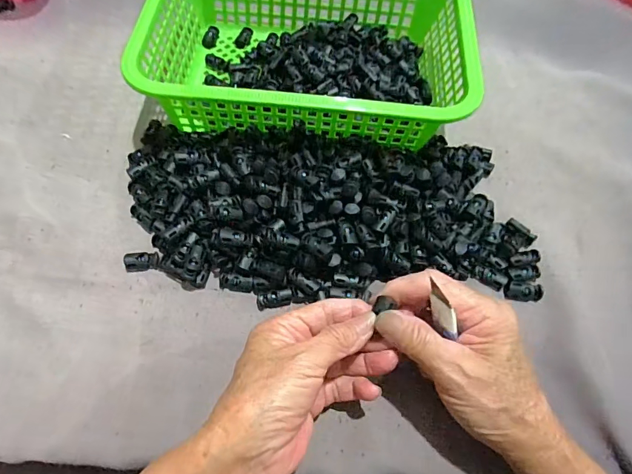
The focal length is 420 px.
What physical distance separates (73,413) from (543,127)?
0.506m

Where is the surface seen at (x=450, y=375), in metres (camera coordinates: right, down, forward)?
(0.077, 0.081, 0.245)

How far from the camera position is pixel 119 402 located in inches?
11.42

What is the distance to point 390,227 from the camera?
0.351 meters

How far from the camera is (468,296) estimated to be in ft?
0.861

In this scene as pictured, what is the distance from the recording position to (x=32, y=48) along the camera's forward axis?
47.5 centimetres

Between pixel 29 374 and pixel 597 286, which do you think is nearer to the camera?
pixel 29 374

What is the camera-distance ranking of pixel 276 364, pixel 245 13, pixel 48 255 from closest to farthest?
pixel 276 364, pixel 48 255, pixel 245 13

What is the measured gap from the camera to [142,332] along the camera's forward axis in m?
0.317

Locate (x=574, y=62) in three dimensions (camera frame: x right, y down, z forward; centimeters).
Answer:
(29.6, -20.0, 52.5)

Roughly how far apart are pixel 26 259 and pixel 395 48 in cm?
40.6

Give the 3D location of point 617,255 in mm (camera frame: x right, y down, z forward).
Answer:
(258, 17, 384)

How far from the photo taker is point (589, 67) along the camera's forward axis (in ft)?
1.724

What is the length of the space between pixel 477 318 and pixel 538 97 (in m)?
0.346

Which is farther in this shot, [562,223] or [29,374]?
[562,223]

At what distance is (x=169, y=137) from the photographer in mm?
404

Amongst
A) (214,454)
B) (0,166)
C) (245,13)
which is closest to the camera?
(214,454)

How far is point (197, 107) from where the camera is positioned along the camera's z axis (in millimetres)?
375

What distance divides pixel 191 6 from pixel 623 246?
19.14 inches

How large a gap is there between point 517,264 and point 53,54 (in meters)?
0.527

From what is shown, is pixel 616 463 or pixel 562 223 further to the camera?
pixel 562 223

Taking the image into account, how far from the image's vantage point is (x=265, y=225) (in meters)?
0.345

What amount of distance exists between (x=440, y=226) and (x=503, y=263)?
61 mm
